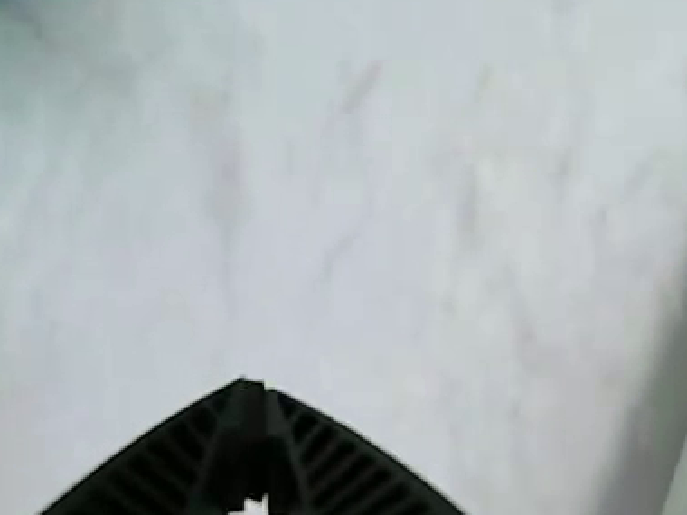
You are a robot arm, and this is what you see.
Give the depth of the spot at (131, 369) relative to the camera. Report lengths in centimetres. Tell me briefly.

The spot at (131, 369) is at a depth of 19.4 cm.

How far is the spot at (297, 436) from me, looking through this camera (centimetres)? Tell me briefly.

Relative to the camera, the spot at (297, 436) sits at a depth of 12.0 cm.

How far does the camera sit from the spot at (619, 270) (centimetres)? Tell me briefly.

The spot at (619, 270) lies at roughly 20.1 cm from the camera.

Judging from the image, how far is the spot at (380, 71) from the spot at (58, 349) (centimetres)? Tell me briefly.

Taking depth into account, the spot at (380, 71) and the spot at (58, 349) are 9.9 cm apart.

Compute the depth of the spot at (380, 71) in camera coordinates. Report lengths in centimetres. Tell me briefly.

The spot at (380, 71) lies at roughly 18.4 cm from the camera.

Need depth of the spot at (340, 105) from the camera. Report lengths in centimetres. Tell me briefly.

In this image, the depth of the spot at (340, 105) is roughly 18.5 cm.

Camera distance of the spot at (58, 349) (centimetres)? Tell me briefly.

The camera is separated from the spot at (58, 349) by 19.1 cm.

